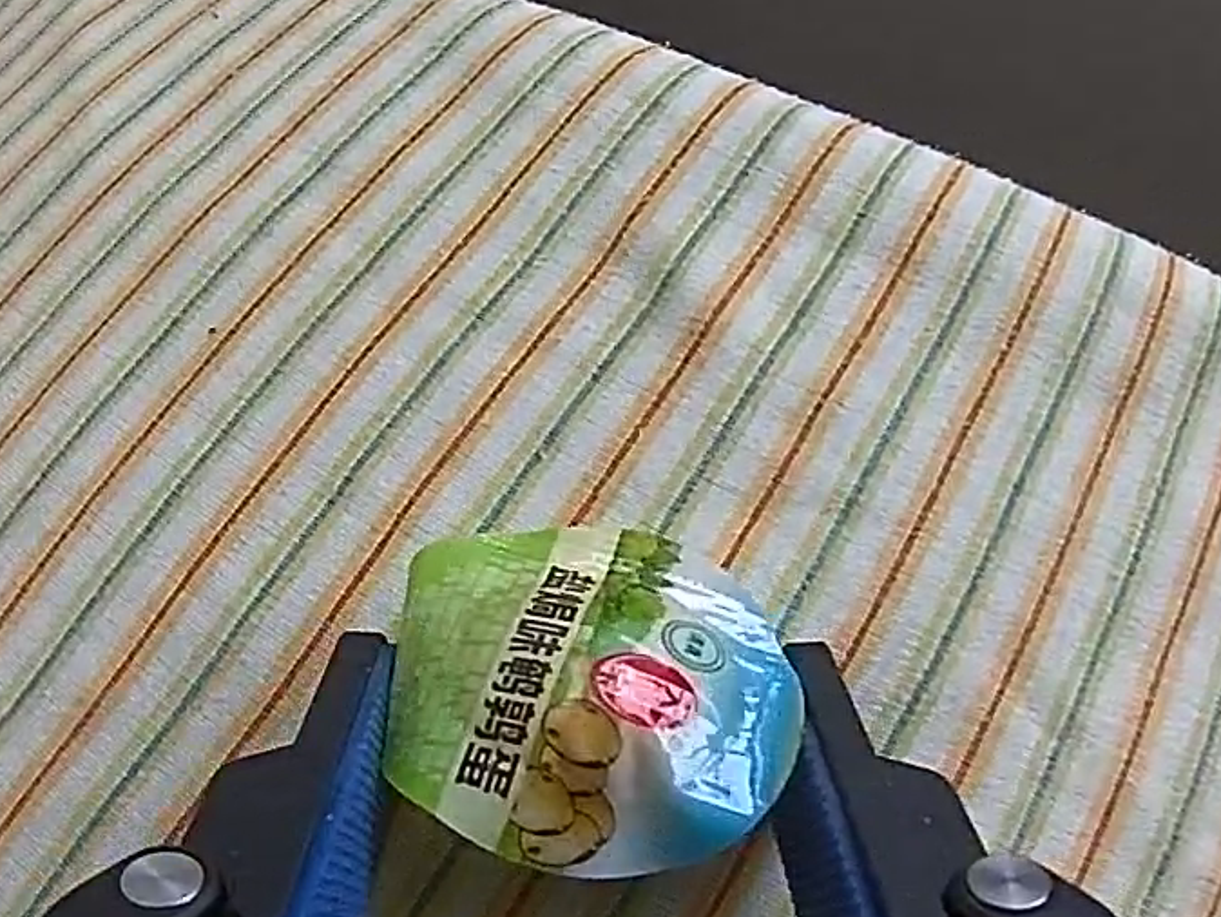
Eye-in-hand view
Let's figure out how wide the round green-blue snack pack at (598, 709) is.
1: 7.9 centimetres
2: 15.2 centimetres
3: 2.1 centimetres
4: 4.1 centimetres
4
